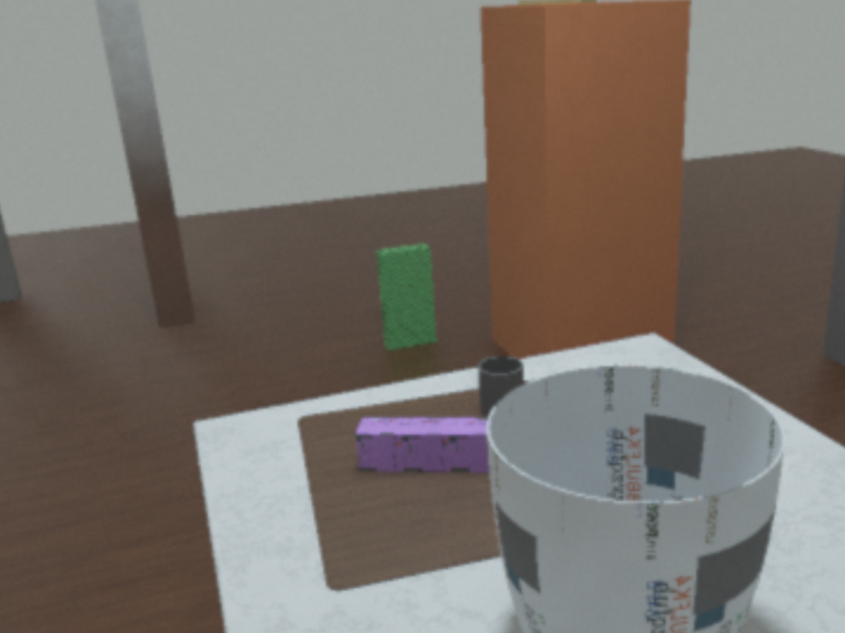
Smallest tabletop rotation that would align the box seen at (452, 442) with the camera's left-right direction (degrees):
9
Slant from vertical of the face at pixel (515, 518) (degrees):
3
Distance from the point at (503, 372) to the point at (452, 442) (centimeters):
19
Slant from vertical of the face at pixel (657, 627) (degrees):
7
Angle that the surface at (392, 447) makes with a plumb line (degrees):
0
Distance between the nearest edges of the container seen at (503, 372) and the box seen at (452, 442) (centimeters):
9
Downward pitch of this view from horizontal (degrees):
20
